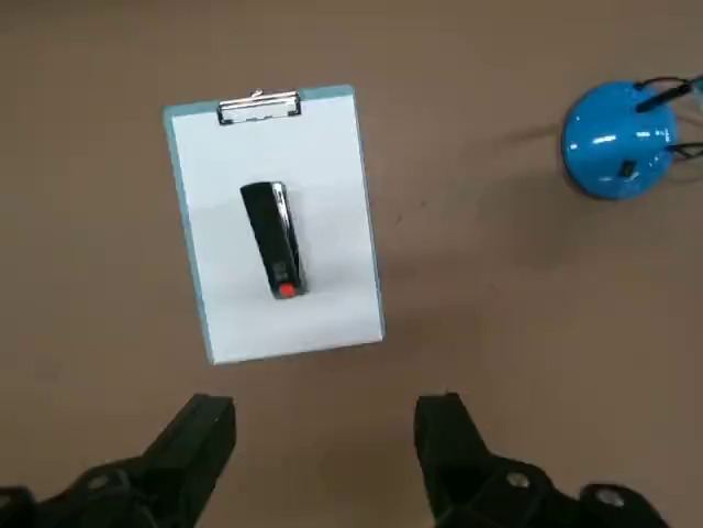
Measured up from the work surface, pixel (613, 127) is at 2.0 centimeters.
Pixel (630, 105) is 2.1 centimeters above the work surface.
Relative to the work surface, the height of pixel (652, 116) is 2.4 centimeters.
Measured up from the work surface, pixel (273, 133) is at 0.0 centimeters.
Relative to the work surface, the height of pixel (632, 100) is 2.0 centimeters.
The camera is 51.3 centimeters above the work surface.
